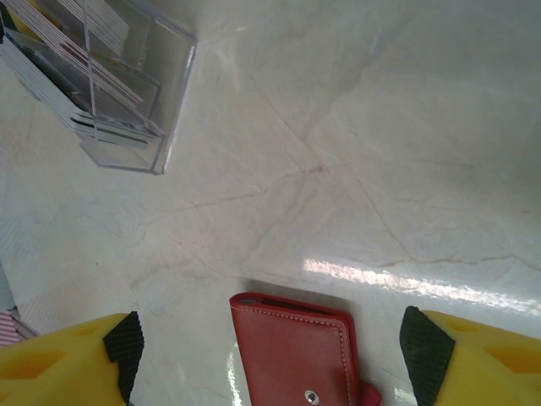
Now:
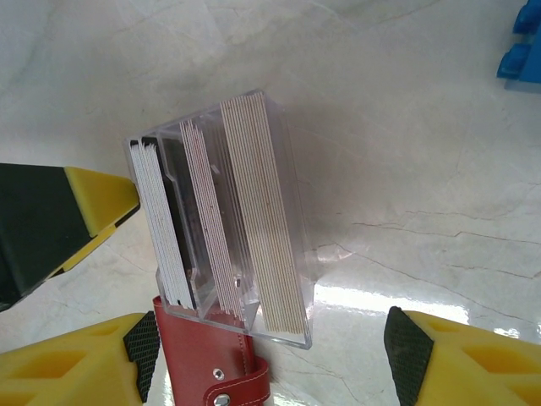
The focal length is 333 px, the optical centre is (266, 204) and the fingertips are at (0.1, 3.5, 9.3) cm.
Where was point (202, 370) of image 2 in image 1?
[290, 388]
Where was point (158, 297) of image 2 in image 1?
[235, 297]
